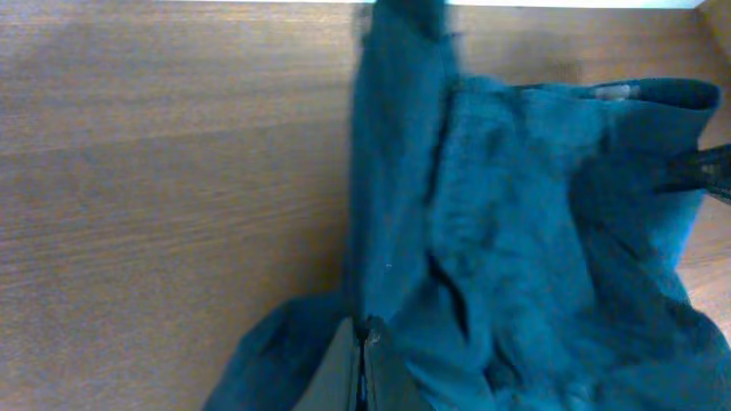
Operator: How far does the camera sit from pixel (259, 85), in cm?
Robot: 37.0 cm
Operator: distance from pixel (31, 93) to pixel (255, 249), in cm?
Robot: 22.5 cm
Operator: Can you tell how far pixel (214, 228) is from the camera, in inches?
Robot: 12.6 in
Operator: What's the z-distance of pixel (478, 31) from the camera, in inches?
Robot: 19.2 in
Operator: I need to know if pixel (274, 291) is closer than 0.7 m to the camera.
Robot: Yes
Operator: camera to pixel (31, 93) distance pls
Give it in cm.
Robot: 30.5 cm
